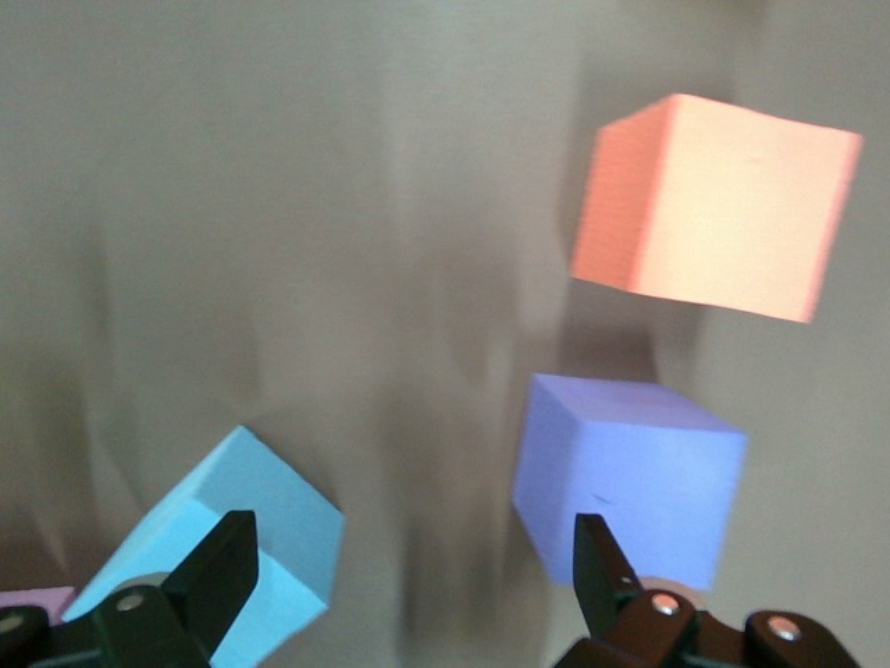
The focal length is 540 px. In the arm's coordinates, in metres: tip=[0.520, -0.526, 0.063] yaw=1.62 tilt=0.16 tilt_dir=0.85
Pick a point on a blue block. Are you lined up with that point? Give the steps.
Blue block: pixel (242, 476)
Spot straight below the gripper: (407, 452)
Offset right in the picture ≈ -0.060 m
Offset up in the picture ≈ 0.010 m (measured parallel to the ground, though from here the point appears below the landing spot)
Picture right, in the arm's axes = (cos(yaw), sin(yaw)) = (cos(1.62), sin(1.62)) = (-0.049, 0.999)
Picture up, in the arm's axes = (-sin(yaw), cos(yaw)) = (-0.999, -0.049)
Move = offset right × picture right + offset up × picture up = -0.060 × (-0.049, 0.999) + 0.010 × (-0.999, -0.049) = (-0.007, -0.060) m
Goal = tip + move = (0.520, -0.526) + (-0.007, -0.060) = (0.513, -0.586) m
Length of the move = √((-0.007)² + (-0.060)²) = 0.060 m
Lined up (within 0.02 m)? 0.060 ≥ 0.02, so no
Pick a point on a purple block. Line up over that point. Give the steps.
Purple block: pixel (622, 451)
Spot straight below the gripper: (407, 452)
Offset right in the picture ≈ 0.069 m
Offset up in the picture ≈ 0.022 m
Picture right, in the arm's axes = (cos(yaw), sin(yaw)) = (cos(1.62), sin(1.62)) = (-0.049, 0.999)
Picture up, in the arm's axes = (-sin(yaw), cos(yaw)) = (-0.999, -0.049)
Move = offset right × picture right + offset up × picture up = 0.069 × (-0.049, 0.999) + 0.022 × (-0.999, -0.049) = (-0.025, 0.068) m
Goal = tip + move = (0.520, -0.526) + (-0.025, 0.068) = (0.495, -0.458) m
Length of the move = √((-0.025)² + 0.068²) = 0.072 m
Lined up before moving (within 0.02 m)? 0.072 ≥ 0.02, so no
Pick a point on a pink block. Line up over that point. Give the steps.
Pink block: pixel (715, 202)
Spot straight below the gripper: (407, 452)
Offset right in the picture ≈ 0.095 m
Offset up in the picture ≈ 0.100 m
Picture right, in the arm's axes = (cos(yaw), sin(yaw)) = (cos(1.62), sin(1.62)) = (-0.049, 0.999)
Picture up, in the arm's axes = (-sin(yaw), cos(yaw)) = (-0.999, -0.049)
Move = offset right × picture right + offset up × picture up = 0.095 × (-0.049, 0.999) + 0.100 × (-0.999, -0.049) = (-0.105, 0.090) m
Goal = tip + move = (0.520, -0.526) + (-0.105, 0.090) = (0.415, -0.436) m
Length of the move = √((-0.105)² + 0.090²) = 0.138 m
Lined up before moving (within 0.02 m)? 0.138 ≥ 0.02, so no
